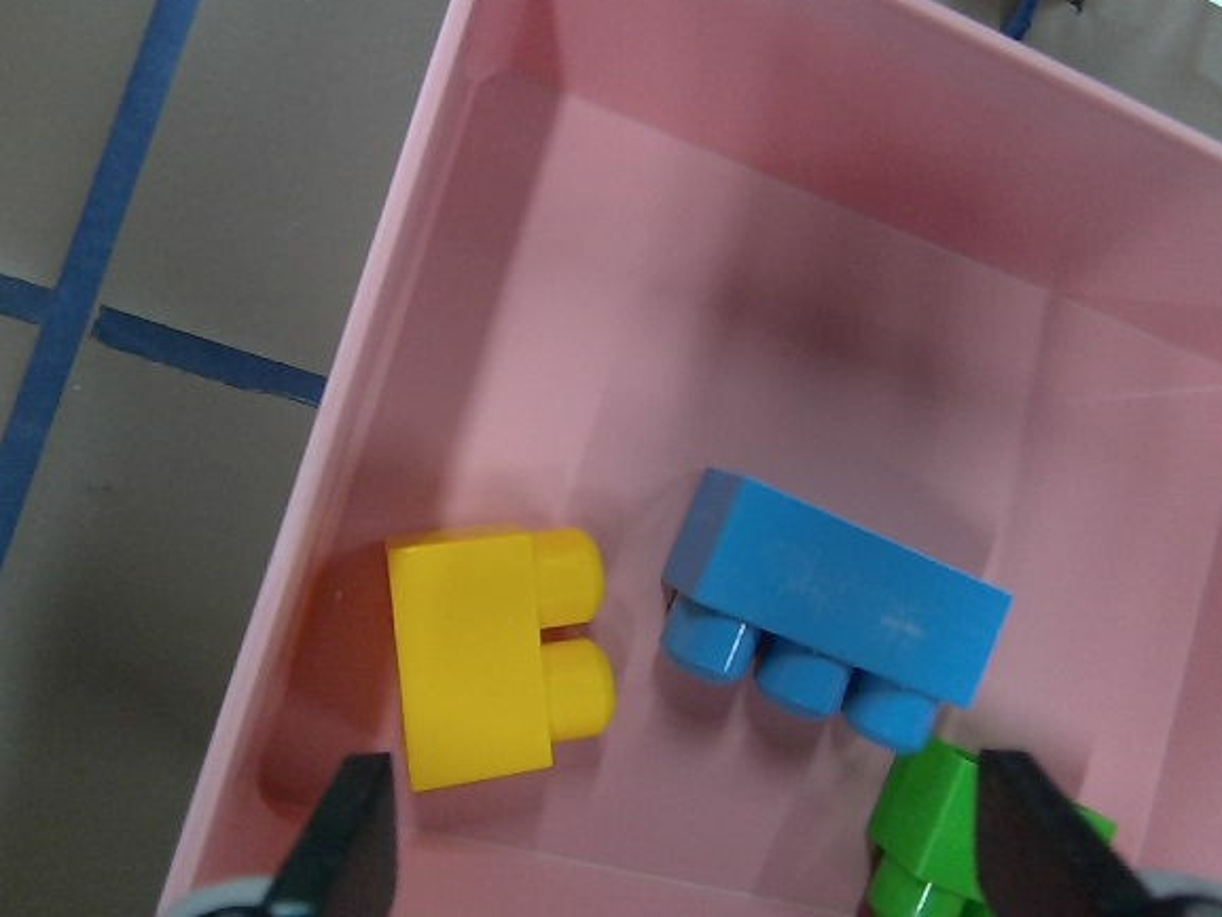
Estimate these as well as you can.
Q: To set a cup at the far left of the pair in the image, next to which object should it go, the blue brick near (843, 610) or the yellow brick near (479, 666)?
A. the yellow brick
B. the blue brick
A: A
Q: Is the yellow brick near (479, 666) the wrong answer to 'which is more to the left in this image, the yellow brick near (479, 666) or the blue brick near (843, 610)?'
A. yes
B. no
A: B
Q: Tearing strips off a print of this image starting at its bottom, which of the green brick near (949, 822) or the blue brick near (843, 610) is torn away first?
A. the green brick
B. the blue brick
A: A
